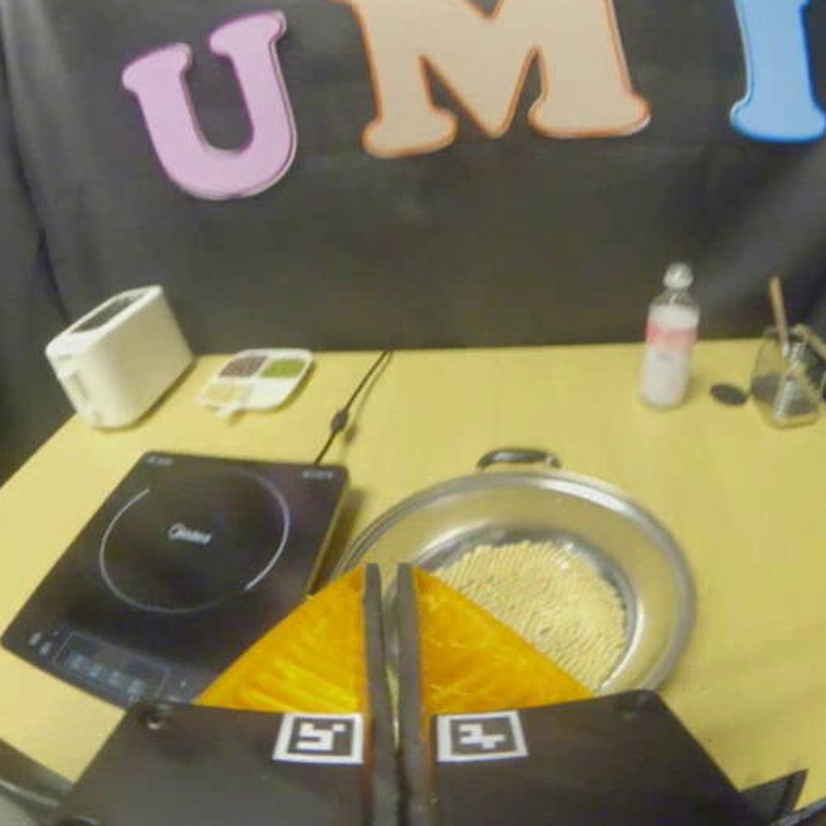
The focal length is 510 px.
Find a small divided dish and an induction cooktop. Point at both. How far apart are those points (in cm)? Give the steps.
Small divided dish: pixel (260, 377), depth ≈ 73.5 cm
Induction cooktop: pixel (182, 570), depth ≈ 36.5 cm
Offset in the image plane ≈ 16.6 cm
Depth offset = 73.5 - 36.5 = 37.0 cm
Distance = √(offset in the image plane² + depth offset²) = √(16.6² + 37.0²) = 40.6 cm
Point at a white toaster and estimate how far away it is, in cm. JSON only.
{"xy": [120, 355], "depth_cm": 64.1}
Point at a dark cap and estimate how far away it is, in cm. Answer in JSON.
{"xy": [728, 393], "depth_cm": 55.9}
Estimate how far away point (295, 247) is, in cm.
71.1
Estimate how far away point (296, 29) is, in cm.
52.7
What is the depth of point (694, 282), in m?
0.619
